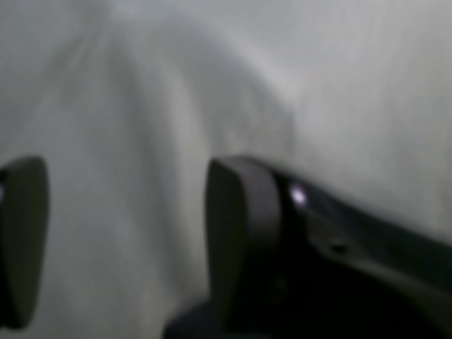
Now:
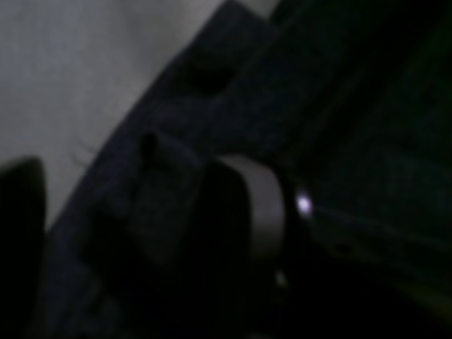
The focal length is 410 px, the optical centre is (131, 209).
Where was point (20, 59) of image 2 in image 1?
[101, 303]
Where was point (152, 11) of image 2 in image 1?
[191, 263]
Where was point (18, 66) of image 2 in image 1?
[100, 309]
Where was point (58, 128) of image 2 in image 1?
out of view
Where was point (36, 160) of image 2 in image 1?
on the gripper
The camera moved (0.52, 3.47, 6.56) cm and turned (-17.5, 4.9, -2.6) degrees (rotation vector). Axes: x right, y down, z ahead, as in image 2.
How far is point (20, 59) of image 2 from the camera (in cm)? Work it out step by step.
Same point in image 1: (101, 303)
Lens distortion: small
Without the rotation = (101, 303) rotated by (17.5, -4.9, 2.6) degrees = (65, 174)
Shift in y = 174 - 59 = 115 px
Pixels from centre = 174 - 209 = -35 px
Depth = (focal length · move down - pixels from centre · move ahead) / shift = (410 · 3.47 - (-35) · 6.56) / 115 = (1422.7 - (-229.6)) / 115 = 1652.3 / 115 = 14.4 cm
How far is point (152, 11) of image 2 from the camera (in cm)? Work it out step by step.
Same point in image 1: (191, 263)
Lens distortion: small
Without the rotation = (191, 263) rotated by (17.5, -4.9, 2.6) degrees = (156, 139)
Shift in y = 139 - 11 = 128 px
Pixels from centre = 139 - 209 = -70 px
Depth = (focal length · move down - pixels from centre · move ahead) / shift = (410 · 3.47 - (-70) · 6.56) / 128 = (1422.7 - (-459.2)) / 128 = 1881.9 / 128 = 14.7 cm
